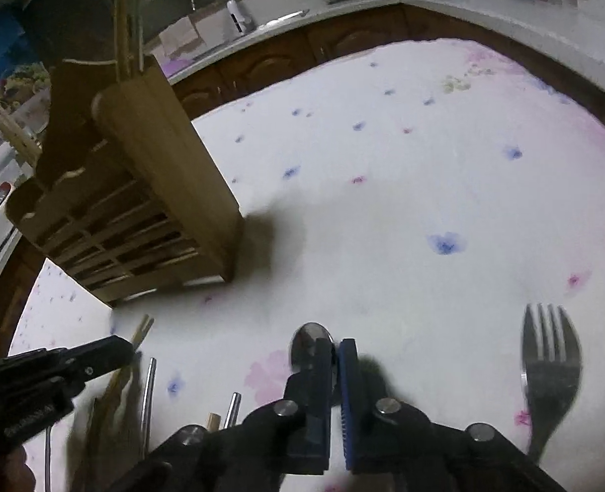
In camera coordinates, point (504,173) has a depth of 16.1 cm.
In camera coordinates, point (324,188) has a depth of 21.6 cm.
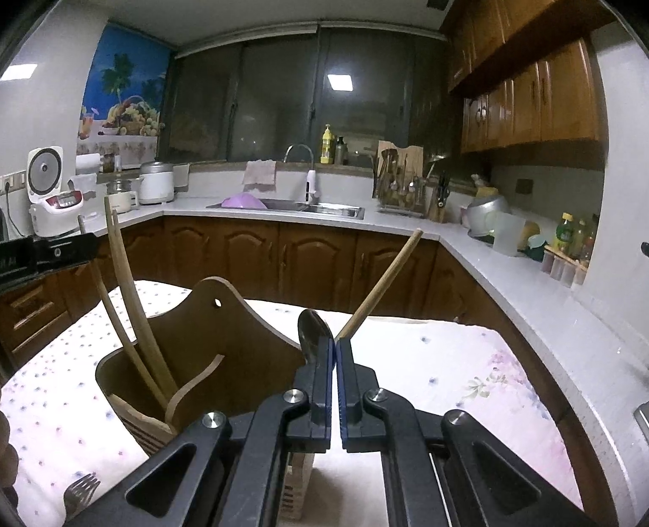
In camera coordinates, point (207,125) has a depth of 175.5 cm.
In camera coordinates, point (375,108) has a depth of 156.1 cm.
